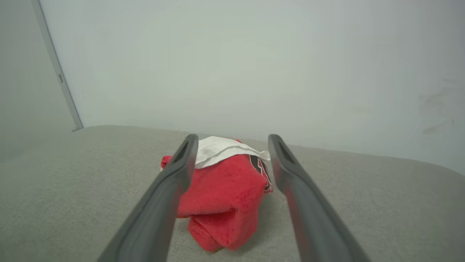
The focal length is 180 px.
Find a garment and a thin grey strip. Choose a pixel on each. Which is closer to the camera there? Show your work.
Garment: at (220, 201), depth ≈ 18.9 cm
Thin grey strip: at (63, 81), depth ≈ 82.9 cm
Comparison: 18.9 < 82.9
Closer to the camera: garment
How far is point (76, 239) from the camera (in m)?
0.226
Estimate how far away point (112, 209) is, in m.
0.268
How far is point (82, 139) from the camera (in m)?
0.511
